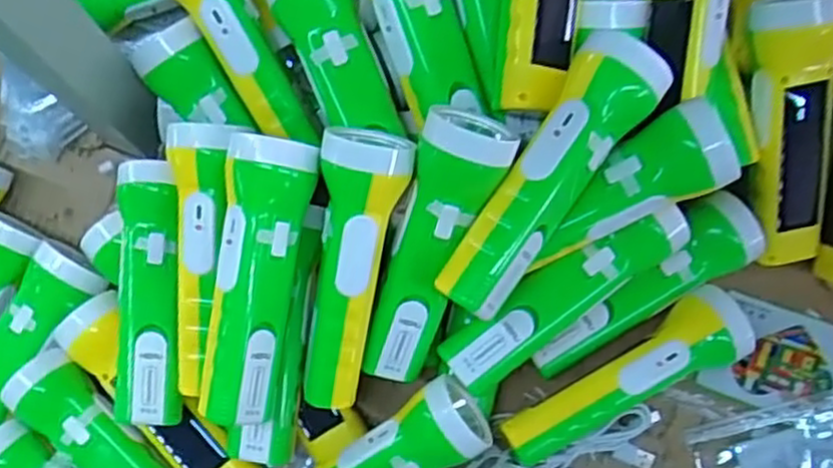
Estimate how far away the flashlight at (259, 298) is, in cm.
45.1
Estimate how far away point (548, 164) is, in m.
0.40
